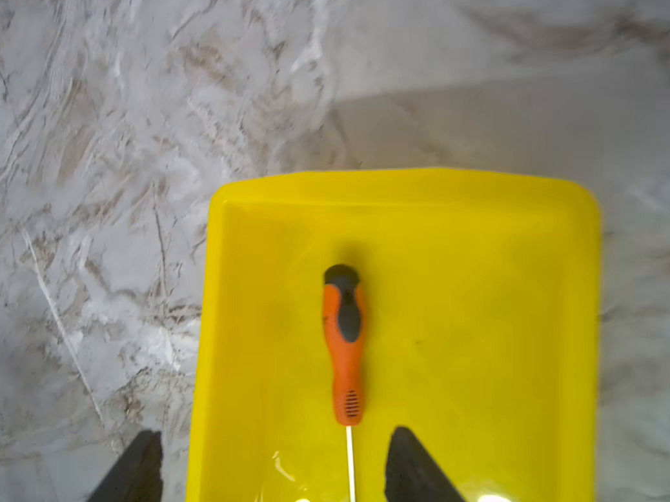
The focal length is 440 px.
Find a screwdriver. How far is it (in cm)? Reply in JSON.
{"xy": [342, 284], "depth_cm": 23.5}
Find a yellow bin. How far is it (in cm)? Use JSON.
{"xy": [471, 251], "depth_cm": 24.2}
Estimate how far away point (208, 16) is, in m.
0.37
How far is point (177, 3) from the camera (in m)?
0.39
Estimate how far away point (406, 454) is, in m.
0.08
